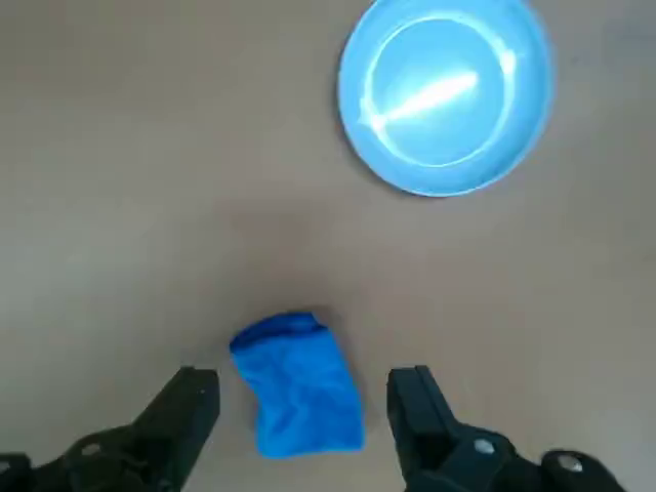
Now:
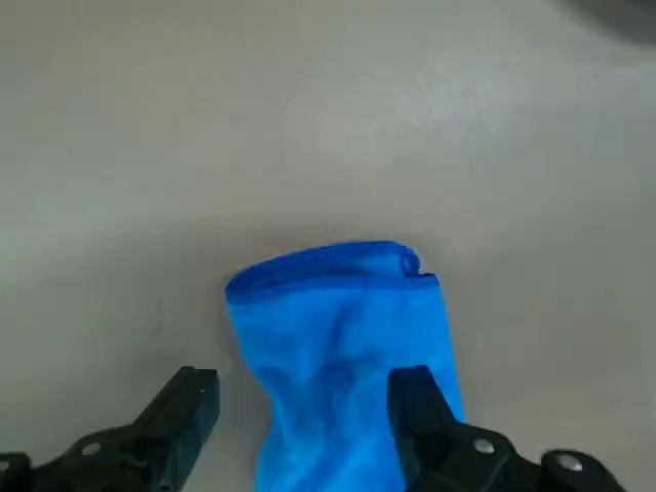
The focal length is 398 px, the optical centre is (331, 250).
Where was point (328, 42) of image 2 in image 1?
[262, 221]
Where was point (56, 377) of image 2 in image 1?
[155, 389]
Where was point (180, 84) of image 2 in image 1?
[196, 250]
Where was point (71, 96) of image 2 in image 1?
[147, 262]
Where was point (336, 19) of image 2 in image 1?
[264, 211]
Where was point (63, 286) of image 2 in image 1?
[153, 347]
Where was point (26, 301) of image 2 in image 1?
[137, 355]
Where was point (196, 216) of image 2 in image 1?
[211, 308]
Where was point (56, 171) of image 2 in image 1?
[144, 295]
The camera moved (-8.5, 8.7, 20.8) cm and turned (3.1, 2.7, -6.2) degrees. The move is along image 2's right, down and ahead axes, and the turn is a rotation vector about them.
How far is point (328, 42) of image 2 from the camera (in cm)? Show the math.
Same point in image 1: (262, 221)
Lens distortion: small
Corrected for the turn = (262, 221) rotated by (-3.1, -2.7, 6.2) degrees = (245, 234)
Parallax in y = 234 - 42 = 192 px
Pixels from centre = 234 - 250 = -16 px
Depth = (focal length · move down - pixels from centre · move ahead) / parallax = (398 · 8.7 - (-16) · 20.8) / 192 = (3462.6 - (-332.8)) / 192 = 3795.4 / 192 = 19.8 cm
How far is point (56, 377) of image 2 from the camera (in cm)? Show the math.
Same point in image 1: (155, 389)
Lens distortion: small
Corrected for the turn = (155, 389) rotated by (-3.1, -2.7, 6.2) degrees = (112, 395)
Parallax in x = 112 - 56 = 56 px
Pixels from centre = 112 - 331 = -219 px
Depth = (focal length · move right - pixels from centre · move ahead) / parallax = (398 · (-8.5) - (-219) · 20.8) / 56 = (-3383 - (-4555.2)) / 56 = 1172.2 / 56 = 20.9 cm
